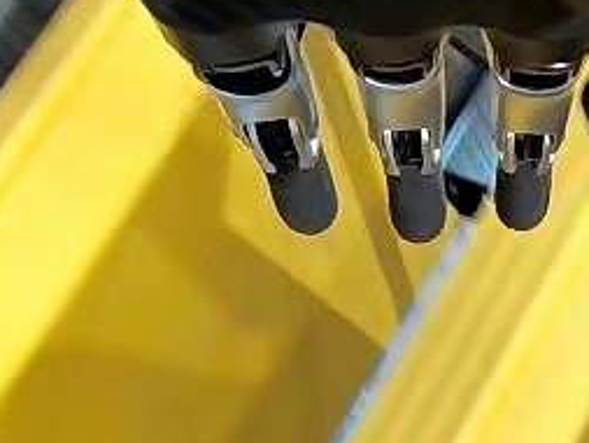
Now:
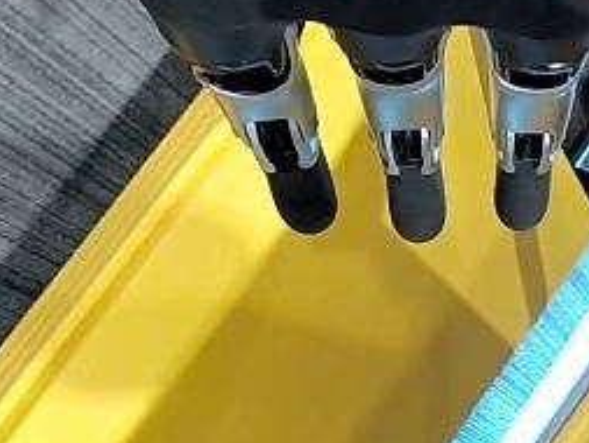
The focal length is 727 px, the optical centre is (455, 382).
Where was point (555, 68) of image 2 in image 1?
on the gripper
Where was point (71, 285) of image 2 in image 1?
out of view
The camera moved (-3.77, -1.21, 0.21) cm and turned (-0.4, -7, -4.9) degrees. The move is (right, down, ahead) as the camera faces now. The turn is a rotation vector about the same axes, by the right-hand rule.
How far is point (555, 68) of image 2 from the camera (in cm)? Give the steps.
Same point in image 1: it moves with the camera, so can't triangulate
Depth ≈ 14.1 cm
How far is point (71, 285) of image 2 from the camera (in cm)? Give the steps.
Same point in image 1: out of view, so can't triangulate
Depth ≈ 42.5 cm
